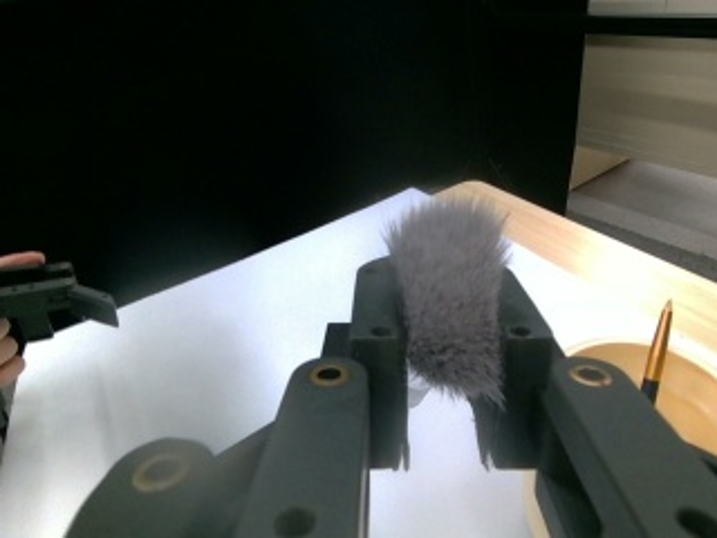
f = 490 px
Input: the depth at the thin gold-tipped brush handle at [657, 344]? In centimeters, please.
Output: 23.2
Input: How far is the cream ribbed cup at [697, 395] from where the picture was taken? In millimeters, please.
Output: 219
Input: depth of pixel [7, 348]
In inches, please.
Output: 14.4
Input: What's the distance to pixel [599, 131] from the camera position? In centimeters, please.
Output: 157.9
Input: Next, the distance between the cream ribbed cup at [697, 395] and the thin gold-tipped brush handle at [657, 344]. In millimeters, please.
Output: 29
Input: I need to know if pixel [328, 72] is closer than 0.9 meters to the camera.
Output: nope
